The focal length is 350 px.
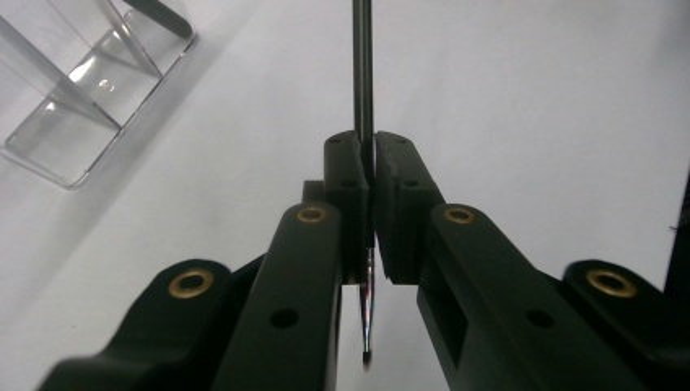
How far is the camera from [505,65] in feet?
0.75

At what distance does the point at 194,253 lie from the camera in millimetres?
182

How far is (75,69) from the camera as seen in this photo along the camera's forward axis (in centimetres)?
22.2

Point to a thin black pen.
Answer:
(363, 74)

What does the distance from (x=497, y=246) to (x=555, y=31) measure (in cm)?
23.8

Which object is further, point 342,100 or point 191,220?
point 342,100

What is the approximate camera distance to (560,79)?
0.23 metres

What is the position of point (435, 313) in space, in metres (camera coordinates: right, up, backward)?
(0.020, -0.026, -0.079)

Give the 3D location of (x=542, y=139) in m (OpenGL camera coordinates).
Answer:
(0.117, 0.033, -0.208)

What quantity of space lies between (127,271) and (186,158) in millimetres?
67

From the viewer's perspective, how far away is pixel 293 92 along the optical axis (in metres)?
0.22

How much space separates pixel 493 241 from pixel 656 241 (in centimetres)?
17.7

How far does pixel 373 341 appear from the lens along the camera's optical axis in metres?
0.17

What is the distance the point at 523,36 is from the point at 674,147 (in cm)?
11.3

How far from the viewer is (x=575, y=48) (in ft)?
0.77

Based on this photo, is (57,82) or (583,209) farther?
(583,209)

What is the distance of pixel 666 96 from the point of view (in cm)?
22.0

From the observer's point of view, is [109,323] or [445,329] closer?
[445,329]
